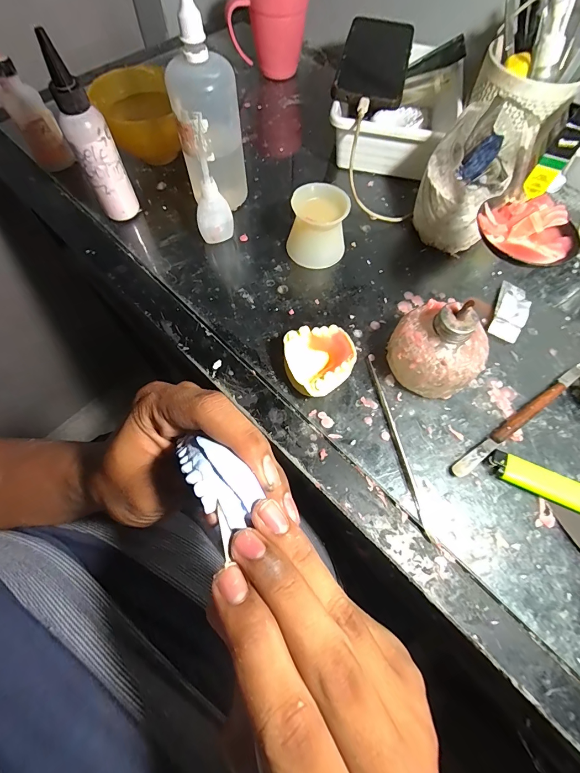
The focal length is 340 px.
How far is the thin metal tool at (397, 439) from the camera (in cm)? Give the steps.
Edges: (366, 357), (433, 543)
Physical span across the view: about 16.6 cm
Span in pixels = sqrt((433 - 366)^2 + (543 - 357)^2) = 198 px
Depth = focal length * physical span / span in pixels = 340 * 16.6 / 198 = 28.5 cm
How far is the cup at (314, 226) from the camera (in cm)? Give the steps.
Edges: (318, 182), (318, 270)
Physical span across the view: about 8.9 cm
Span in pixels = 270 - 182 = 88 px
Depth = focal length * physical span / span in pixels = 340 * 8.9 / 88 = 34.4 cm
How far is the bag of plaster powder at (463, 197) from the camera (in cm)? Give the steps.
Edges: (502, 98), (427, 245)
Physical span across the view: about 16.6 cm
Span in pixels = sqrt((502 - 427)^2 + (245 - 98)^2) = 165 px
Depth = focal length * physical span / span in pixels = 340 * 16.6 / 165 = 34.2 cm
